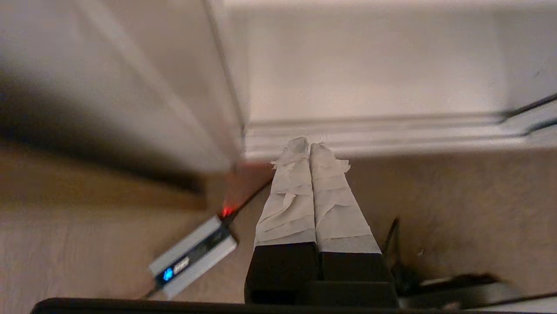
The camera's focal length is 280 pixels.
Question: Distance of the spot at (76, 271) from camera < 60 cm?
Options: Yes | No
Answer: No

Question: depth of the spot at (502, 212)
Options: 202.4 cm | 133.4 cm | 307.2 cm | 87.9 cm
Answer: 87.9 cm

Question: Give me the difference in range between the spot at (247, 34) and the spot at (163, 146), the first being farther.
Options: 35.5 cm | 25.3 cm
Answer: 35.5 cm

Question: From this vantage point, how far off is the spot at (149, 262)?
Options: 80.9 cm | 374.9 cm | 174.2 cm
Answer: 80.9 cm

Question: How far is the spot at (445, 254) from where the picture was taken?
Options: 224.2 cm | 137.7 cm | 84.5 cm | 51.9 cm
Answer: 84.5 cm

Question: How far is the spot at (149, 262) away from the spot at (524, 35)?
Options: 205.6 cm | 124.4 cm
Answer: 124.4 cm

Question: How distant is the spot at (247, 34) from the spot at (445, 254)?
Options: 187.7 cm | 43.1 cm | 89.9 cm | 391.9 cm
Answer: 89.9 cm

